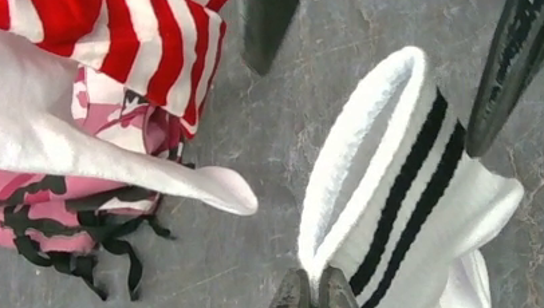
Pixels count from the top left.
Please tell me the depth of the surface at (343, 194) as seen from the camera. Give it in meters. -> 0.149 m.
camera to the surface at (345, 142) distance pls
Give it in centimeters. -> 14.9 cm.
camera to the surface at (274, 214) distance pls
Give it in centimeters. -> 44.3 cm.
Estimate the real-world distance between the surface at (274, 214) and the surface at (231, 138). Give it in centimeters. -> 8.6 cm.
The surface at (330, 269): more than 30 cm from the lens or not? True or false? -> False.
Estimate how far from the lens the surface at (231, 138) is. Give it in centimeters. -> 49.4 cm.
